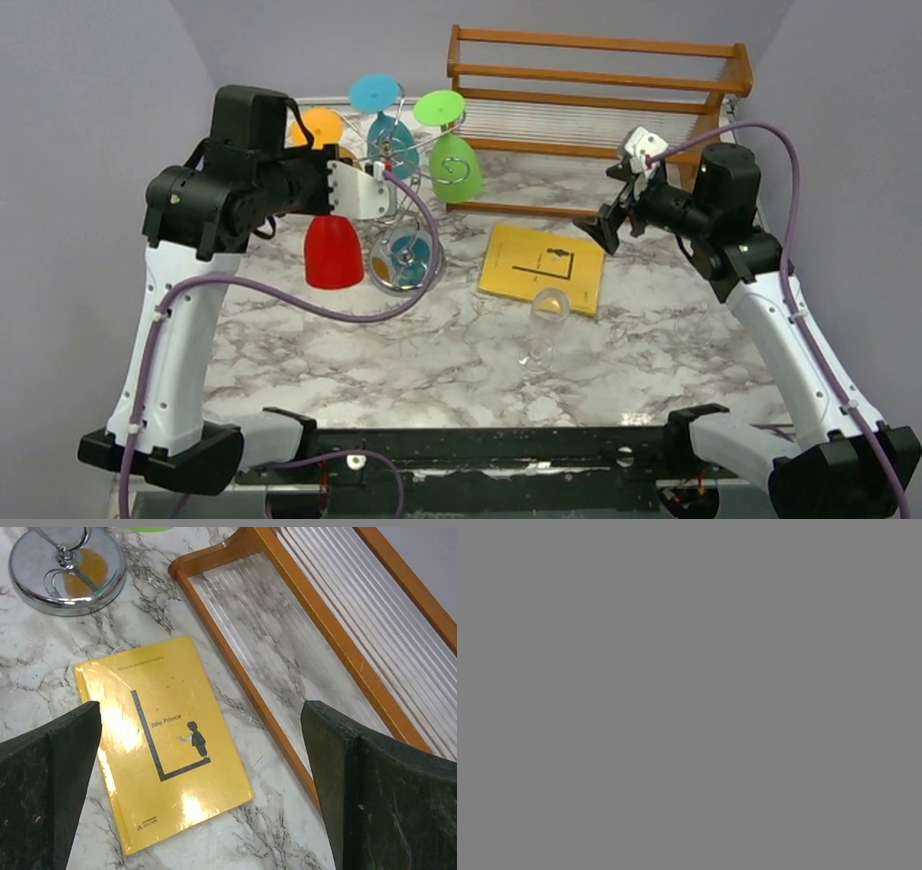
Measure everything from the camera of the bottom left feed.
Planning a pinch grasp on the yellow book at pixel (x=165, y=751): how wide is it? ~15 centimeters
camera to the yellow book at pixel (x=165, y=751) distance pls ~38 centimeters
What's the biggest dimension of the yellow book at pixel (x=165, y=751)? ~21 centimeters
